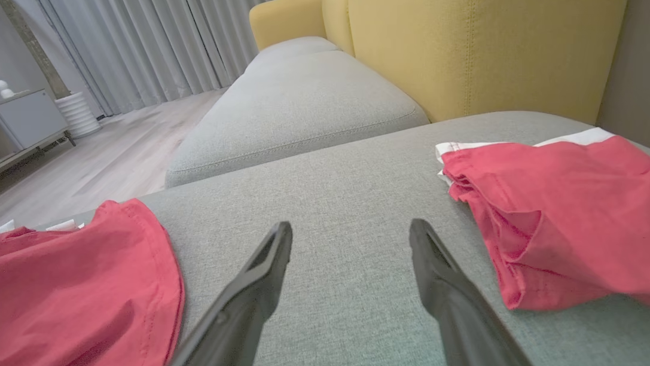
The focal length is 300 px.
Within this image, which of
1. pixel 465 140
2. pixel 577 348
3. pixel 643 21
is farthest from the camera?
pixel 643 21

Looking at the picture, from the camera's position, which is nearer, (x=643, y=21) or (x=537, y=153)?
(x=537, y=153)

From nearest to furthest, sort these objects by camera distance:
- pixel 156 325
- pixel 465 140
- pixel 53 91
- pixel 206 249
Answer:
pixel 156 325 → pixel 206 249 → pixel 465 140 → pixel 53 91

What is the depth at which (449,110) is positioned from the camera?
566 millimetres

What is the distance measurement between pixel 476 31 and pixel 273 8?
2416mm

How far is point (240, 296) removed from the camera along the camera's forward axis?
7.6 cm

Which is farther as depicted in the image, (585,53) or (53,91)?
(53,91)

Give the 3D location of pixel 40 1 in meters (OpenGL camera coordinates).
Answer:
(-2.721, 1.737, -2.970)

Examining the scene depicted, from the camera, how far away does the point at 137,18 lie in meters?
3.137

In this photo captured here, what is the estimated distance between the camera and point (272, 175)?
0.356 m

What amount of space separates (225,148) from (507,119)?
1.603 feet

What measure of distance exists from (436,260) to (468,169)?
14.6 centimetres

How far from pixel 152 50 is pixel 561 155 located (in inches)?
153.35

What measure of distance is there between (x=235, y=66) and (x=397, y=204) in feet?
11.764

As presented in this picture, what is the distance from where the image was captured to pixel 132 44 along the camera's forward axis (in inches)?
126.51

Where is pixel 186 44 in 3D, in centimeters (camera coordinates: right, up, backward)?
(-144.0, 143.9, -327.3)

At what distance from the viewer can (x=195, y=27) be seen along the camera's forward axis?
3.220 metres

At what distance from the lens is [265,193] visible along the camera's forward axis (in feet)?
1.029

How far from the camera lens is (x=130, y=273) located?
0.748 feet

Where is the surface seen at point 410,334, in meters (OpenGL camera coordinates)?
(0.046, -0.082, -0.150)

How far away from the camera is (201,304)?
0.643ft

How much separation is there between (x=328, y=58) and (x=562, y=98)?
2.820 ft

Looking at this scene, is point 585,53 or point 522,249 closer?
point 522,249
